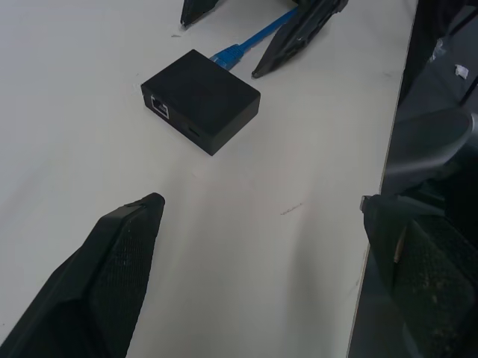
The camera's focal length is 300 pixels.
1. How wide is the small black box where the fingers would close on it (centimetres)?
Maybe 5.8cm.
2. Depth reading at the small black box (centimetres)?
Roughly 17.1cm.
